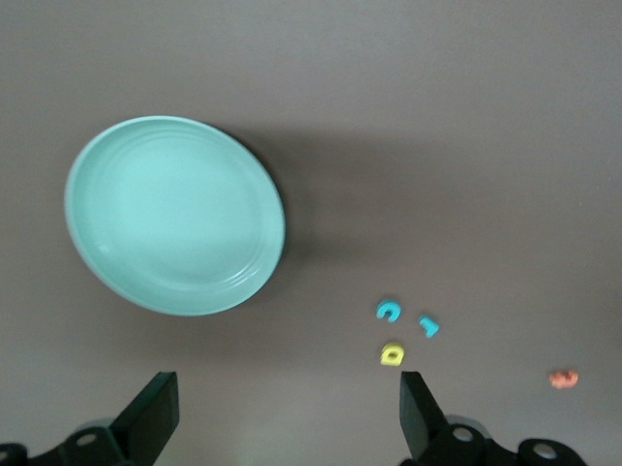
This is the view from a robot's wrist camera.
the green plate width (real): 19.8 centimeters.
